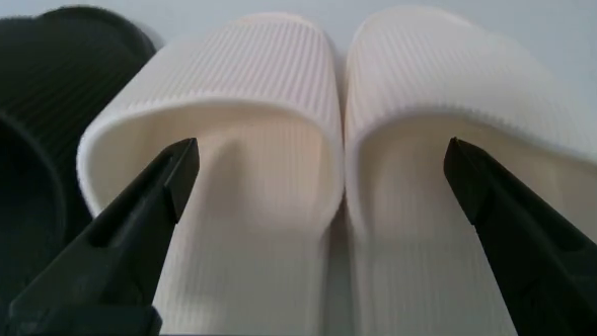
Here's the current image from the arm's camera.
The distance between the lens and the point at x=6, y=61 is 13 centimetres.
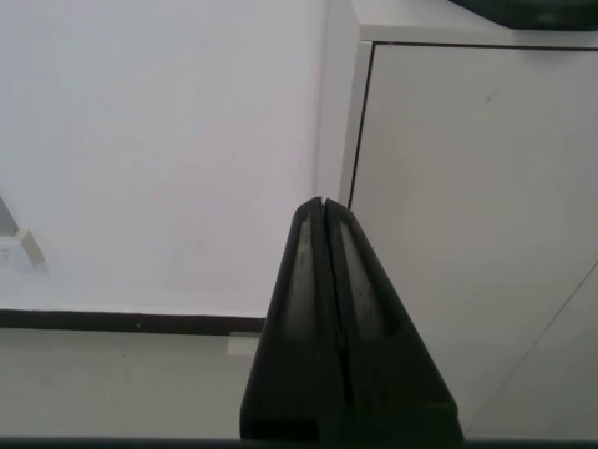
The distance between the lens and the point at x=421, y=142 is 32 centimetres.
